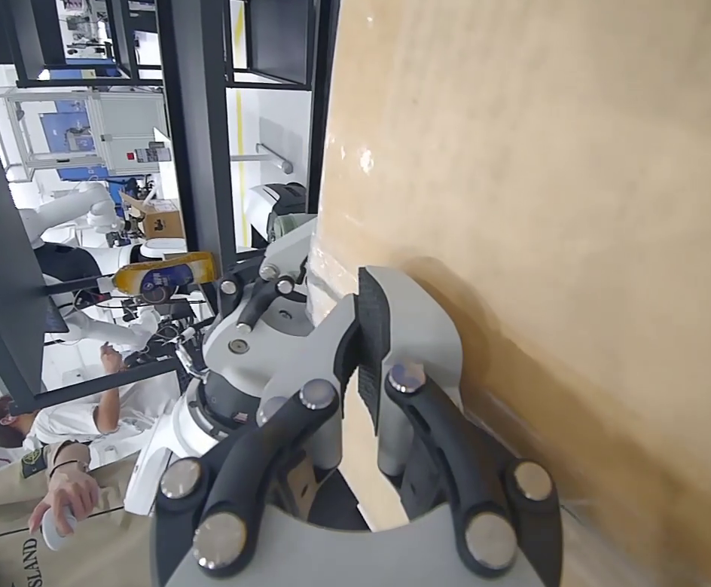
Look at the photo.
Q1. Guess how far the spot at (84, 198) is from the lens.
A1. 134.6 centimeters

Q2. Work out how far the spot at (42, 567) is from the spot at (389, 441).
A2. 104.9 centimeters

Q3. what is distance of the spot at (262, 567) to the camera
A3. 5.7 centimeters

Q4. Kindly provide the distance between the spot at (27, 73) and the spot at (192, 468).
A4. 142.0 centimeters

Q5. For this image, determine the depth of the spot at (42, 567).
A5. 73.8 centimeters

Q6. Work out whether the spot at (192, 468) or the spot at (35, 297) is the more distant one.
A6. the spot at (35, 297)

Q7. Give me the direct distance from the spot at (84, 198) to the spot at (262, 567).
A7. 167.5 centimeters

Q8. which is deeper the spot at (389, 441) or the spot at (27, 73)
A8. the spot at (27, 73)

